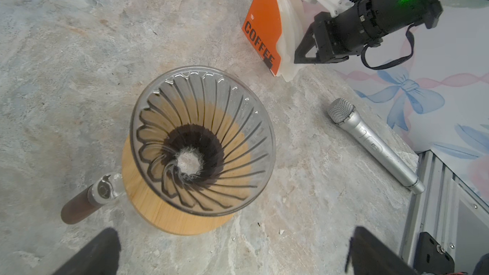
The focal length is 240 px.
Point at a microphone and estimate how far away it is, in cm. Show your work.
Location: (376, 145)
Endpoints: (332, 102), (422, 192)
Apparent size = sqrt((422 - 332)^2 + (192 - 102)^2) = 127 px
Actual size: about 23.7 cm
Distance = focal length * actual size / apparent size = 240 * 23.7 / 127 = 44.8 cm
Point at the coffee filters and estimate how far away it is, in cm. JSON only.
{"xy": [289, 17], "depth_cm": 42.7}
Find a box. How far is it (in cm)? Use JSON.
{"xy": [263, 13], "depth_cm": 44.8}
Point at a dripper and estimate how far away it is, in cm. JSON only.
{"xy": [202, 139], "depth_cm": 23.7}
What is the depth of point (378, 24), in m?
0.320
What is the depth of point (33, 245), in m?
0.243
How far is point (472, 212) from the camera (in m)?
0.521
